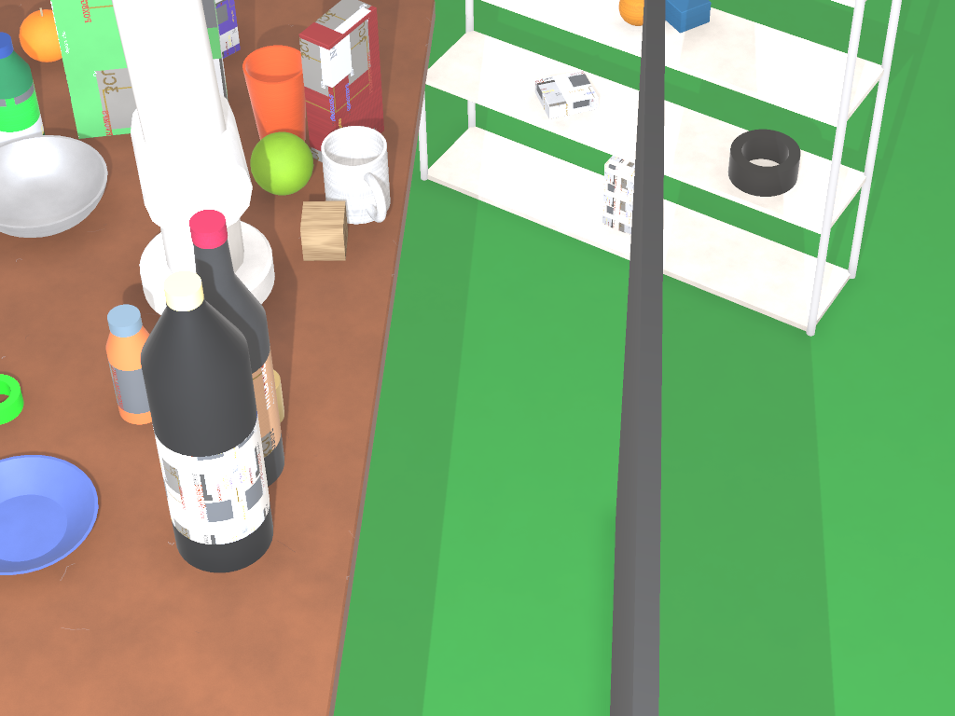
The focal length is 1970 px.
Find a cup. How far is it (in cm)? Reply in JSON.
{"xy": [276, 89], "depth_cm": 206.4}
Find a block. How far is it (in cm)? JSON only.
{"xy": [324, 230], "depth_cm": 199.6}
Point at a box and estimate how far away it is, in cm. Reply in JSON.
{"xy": [341, 72], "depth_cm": 204.8}
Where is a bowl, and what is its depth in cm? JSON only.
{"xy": [48, 185], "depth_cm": 210.9}
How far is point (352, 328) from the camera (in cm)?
195.6
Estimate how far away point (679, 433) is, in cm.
312.7
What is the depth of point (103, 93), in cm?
213.1
